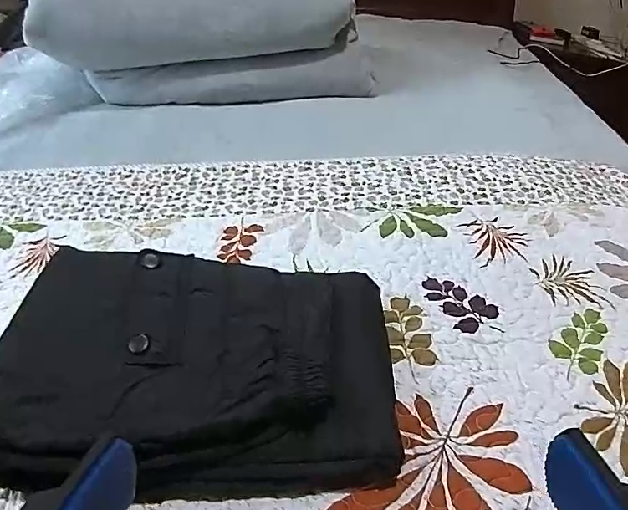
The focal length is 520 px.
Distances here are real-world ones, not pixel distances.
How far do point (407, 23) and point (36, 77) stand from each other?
126.9cm

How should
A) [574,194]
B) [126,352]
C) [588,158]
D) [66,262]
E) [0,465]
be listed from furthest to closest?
[588,158]
[574,194]
[66,262]
[126,352]
[0,465]

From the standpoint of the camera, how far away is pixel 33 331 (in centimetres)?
41.2

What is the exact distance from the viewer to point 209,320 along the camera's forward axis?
0.425 m

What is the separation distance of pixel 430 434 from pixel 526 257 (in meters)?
0.298

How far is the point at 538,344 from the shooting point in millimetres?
480

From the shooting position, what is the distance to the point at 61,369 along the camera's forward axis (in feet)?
1.268

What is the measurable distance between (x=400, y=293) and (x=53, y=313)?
14.06 inches

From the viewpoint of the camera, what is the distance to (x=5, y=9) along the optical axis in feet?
5.554

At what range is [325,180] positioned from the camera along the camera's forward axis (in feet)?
2.608

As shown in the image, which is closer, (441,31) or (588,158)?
(588,158)

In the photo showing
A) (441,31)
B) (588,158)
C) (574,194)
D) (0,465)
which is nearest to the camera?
(0,465)

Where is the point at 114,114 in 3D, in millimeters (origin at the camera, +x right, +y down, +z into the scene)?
(-452, -322, 1077)

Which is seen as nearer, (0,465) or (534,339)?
(0,465)

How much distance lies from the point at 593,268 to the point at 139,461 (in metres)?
0.551

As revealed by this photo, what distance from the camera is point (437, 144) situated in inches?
35.23

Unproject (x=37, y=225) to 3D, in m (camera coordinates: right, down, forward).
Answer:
(-0.431, -0.051, 0.720)

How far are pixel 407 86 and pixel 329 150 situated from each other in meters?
0.397

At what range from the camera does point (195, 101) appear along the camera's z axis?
108.3 centimetres

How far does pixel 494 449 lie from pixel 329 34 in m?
0.903

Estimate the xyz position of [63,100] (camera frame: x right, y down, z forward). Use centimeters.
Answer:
(-61.4, -38.3, 111.7)

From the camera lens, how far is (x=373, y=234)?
660 mm
